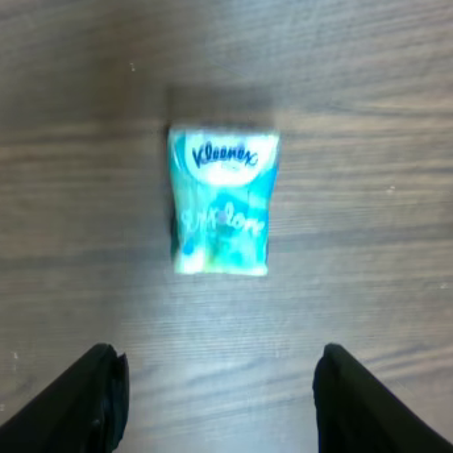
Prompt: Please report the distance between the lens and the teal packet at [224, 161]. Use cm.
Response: The depth is 19.4 centimetres.

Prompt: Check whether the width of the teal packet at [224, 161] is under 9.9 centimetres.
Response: Yes.

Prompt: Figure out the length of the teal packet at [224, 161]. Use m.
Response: Probably 0.072 metres.

